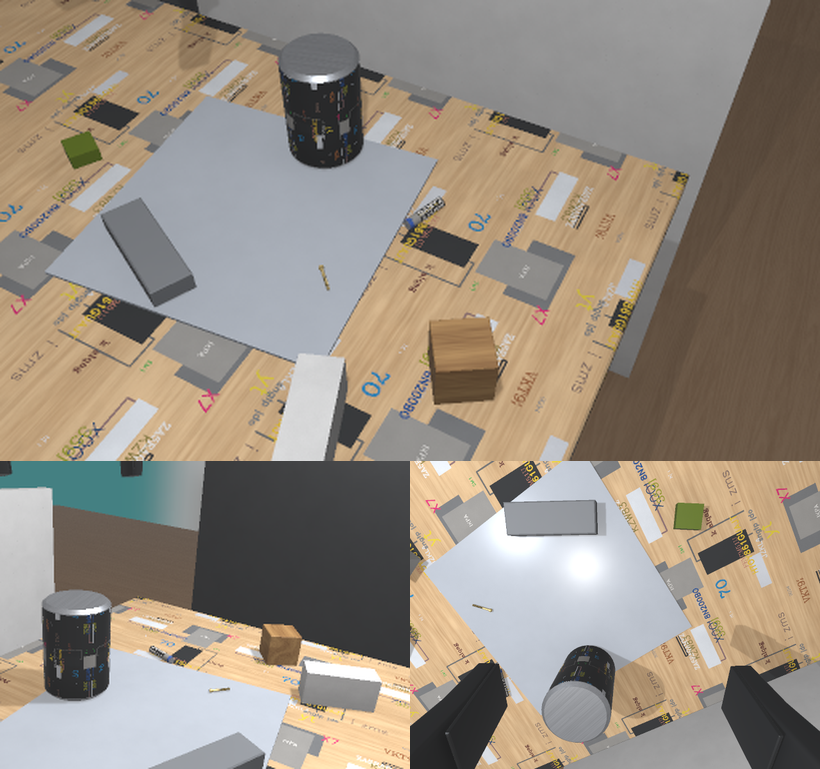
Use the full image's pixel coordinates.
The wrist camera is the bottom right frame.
Depth estimate for the surface at (x=473, y=607), please.
Approximately 0.36 m.
In this photo, does the can located at (x=581, y=695) lie less than 0.5 m from the point the shot was taken from? Answer yes or no.
Yes
Please determine how far apart the can located at (x=581, y=695) and the bolt located at (x=482, y=608) are.
I'd say 0.20 m.
Checking: how far is the bolt located at (x=482, y=608) from my camera right now?
I'd say 0.36 m.
